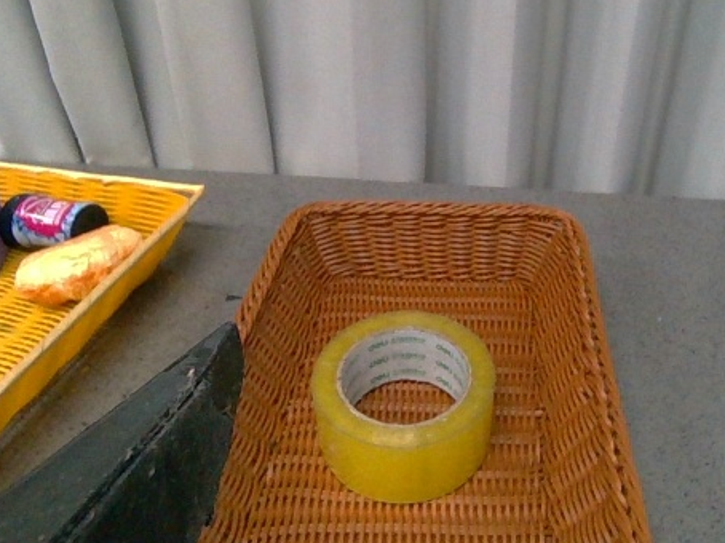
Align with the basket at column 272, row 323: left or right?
Left
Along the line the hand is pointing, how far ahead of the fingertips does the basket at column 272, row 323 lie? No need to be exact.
Approx. 10 in
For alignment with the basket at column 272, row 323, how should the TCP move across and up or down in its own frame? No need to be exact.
Left 5 in / down 9 in
